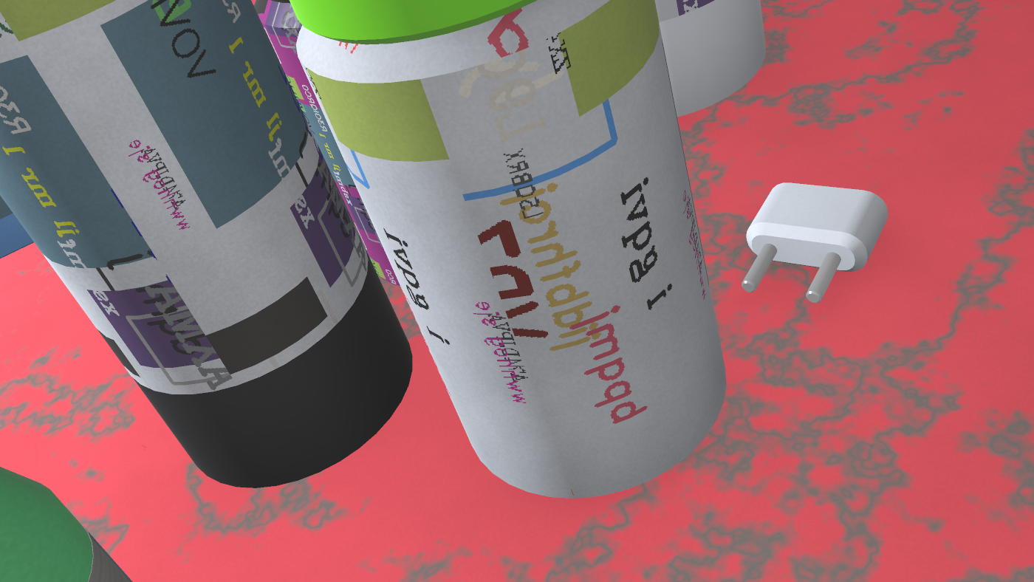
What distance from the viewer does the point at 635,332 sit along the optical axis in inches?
8.47

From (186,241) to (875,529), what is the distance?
0.17 meters

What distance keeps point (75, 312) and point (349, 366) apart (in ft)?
0.56

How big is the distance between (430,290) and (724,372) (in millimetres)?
88

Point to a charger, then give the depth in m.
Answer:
(815,232), 0.284 m

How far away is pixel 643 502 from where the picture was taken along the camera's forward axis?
0.24m

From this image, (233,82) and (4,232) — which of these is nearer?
(233,82)

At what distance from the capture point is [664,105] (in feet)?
0.66

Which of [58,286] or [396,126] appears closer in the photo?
[396,126]

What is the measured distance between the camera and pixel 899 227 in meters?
0.30

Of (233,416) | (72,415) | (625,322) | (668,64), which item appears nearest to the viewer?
(625,322)

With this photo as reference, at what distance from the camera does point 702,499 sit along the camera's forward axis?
24.1cm

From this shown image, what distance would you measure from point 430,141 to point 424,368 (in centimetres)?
13.6

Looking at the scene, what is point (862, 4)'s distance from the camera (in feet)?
1.34

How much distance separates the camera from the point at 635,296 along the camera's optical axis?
21.0 centimetres

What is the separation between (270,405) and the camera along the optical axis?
26.6 centimetres

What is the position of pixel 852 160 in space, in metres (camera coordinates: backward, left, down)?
(-0.329, -0.112, -0.044)

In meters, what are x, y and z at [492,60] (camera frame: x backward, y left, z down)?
(-0.170, 0.004, -0.040)
